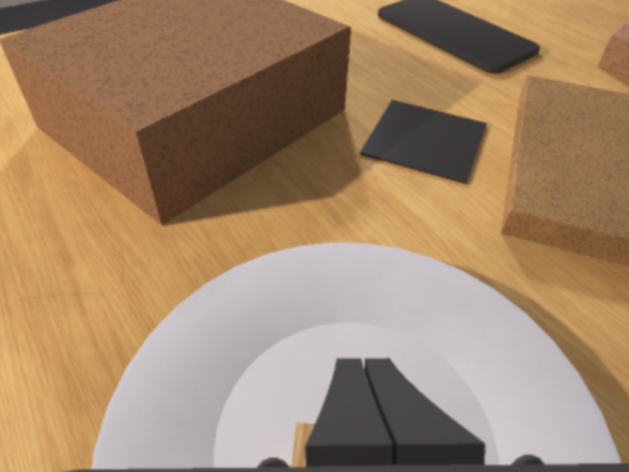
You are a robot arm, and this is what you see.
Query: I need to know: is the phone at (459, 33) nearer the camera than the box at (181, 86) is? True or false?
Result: False.
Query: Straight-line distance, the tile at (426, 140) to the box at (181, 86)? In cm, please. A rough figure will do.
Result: 18 centimetres.
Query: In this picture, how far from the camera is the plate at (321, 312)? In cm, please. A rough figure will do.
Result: 26 centimetres.
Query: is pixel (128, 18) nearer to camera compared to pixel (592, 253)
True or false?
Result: False.
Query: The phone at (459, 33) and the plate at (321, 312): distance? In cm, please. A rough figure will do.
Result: 36 centimetres.
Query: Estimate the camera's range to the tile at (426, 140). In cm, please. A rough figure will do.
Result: 37 centimetres.
